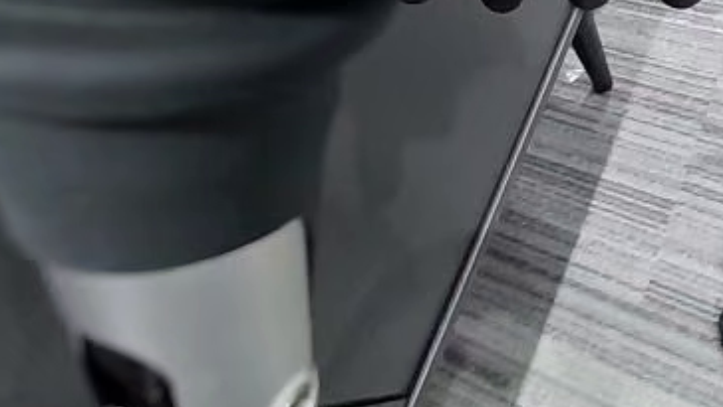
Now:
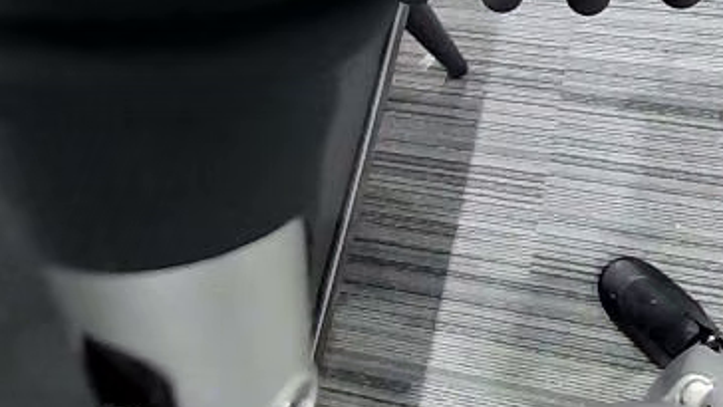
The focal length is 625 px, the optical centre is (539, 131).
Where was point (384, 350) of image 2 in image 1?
[491, 341]
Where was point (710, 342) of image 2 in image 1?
out of view
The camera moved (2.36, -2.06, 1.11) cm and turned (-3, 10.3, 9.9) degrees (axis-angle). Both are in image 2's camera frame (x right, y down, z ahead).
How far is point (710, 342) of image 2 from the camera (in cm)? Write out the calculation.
In image 1: out of view, so can't triangulate
Depth ≈ 50.2 cm
